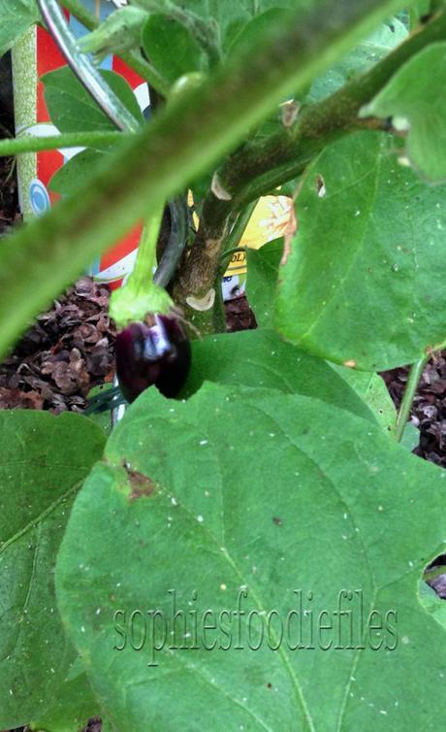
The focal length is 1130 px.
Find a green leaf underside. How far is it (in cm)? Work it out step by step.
Location: (284, 372)
Edges: (193, 349), (389, 399)
Size in pixels = √((389 − 193)² + (399 − 349)²) = 202 px
Actual size ≈ 10.8 cm
Distance from the camera = focal length × actual size ÷ size in pixels = 1130 × 10.8 ÷ 202 = 60.4 cm
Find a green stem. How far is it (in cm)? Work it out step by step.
Location: (142, 280)
Edges: (123, 327), (158, 202)
Size in pixels = √((158 − 123)² + (327 − 202)²) = 130 px
Actual size ≈ 6.6 cm
Distance from the camera = focal length × actual size ÷ size in pixels = 1130 × 6.6 ÷ 130 = 57.4 cm
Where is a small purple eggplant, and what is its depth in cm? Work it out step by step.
Location: (152, 356)
Edges: (127, 400), (175, 318)
Size in pixels = √((175 − 127)² + (400 − 318)²) = 95 px
Actual size ≈ 4.9 cm
Distance from the camera = focal length × actual size ÷ size in pixels = 1130 × 4.9 ÷ 95 = 58.3 cm
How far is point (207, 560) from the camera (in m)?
0.540
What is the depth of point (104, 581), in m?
0.527
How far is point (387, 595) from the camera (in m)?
0.552
